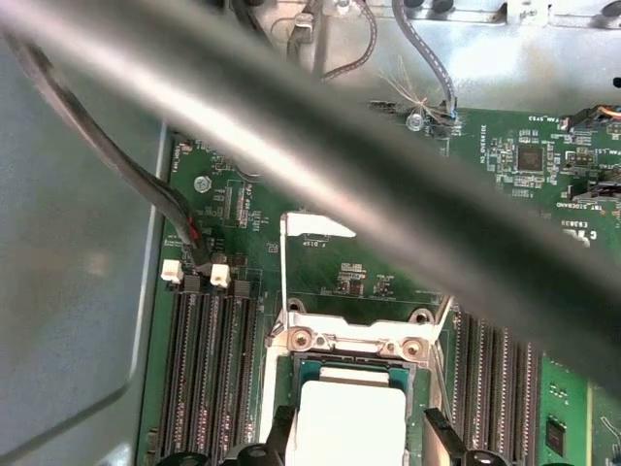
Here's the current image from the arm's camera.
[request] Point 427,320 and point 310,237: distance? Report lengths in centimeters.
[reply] About 6.2 centimeters.
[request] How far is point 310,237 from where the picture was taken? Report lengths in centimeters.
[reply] About 17.0 centimeters.
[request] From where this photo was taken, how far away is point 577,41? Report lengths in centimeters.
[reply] About 18.9 centimeters.
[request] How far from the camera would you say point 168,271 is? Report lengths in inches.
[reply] About 6.0 inches.
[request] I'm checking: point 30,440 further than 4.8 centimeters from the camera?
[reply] Yes.
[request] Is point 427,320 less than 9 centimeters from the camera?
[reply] No.
